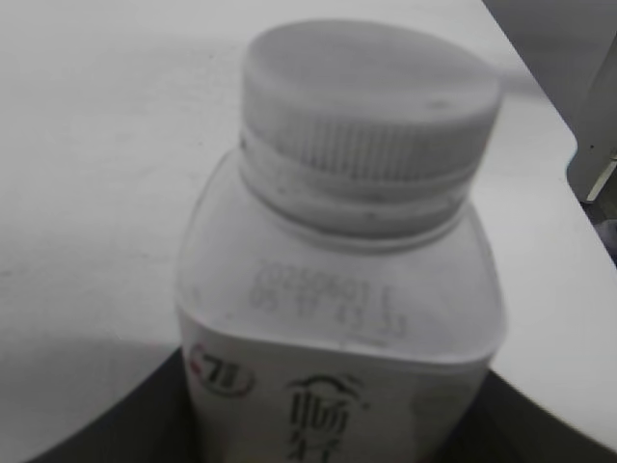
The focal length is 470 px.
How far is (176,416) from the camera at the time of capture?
0.269ft

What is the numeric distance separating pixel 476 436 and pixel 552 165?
8.88 inches

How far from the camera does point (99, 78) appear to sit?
0.296 m

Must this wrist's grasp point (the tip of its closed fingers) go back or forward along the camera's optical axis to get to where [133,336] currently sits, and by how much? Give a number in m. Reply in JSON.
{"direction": "forward", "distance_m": 0.041}

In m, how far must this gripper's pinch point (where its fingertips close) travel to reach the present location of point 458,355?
0.037

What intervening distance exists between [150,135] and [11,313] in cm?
12.1

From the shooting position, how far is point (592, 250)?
21.7 cm

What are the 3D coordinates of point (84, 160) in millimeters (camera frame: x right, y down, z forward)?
(-109, -27, 233)

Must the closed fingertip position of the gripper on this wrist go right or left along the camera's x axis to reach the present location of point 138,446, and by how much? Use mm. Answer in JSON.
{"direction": "left", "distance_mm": 28}

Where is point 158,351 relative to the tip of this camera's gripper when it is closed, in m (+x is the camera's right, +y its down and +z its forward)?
(-0.052, 0.010, 0.038)

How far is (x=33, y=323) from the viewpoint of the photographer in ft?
0.524

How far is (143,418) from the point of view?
0.078 meters

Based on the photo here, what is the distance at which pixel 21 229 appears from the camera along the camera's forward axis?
0.633 ft

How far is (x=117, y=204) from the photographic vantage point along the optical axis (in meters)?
0.210

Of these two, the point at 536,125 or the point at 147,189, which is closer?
the point at 147,189

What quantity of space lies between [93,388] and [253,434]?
0.085 meters

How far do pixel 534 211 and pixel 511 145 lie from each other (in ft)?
0.195

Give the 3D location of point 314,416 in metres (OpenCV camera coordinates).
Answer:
(0.001, 0.033, 0.079)

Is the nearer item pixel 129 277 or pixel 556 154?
pixel 129 277

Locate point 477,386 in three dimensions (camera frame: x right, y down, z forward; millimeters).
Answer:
(30, 31, 86)

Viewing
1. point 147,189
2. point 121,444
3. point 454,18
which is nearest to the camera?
point 121,444

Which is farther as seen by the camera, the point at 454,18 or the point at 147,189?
the point at 454,18

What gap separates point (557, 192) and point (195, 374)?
222 mm

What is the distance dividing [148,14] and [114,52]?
0.240ft

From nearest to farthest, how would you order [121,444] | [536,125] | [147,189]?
[121,444] → [147,189] → [536,125]

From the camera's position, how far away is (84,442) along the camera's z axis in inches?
2.81

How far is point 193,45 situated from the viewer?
1.125 ft
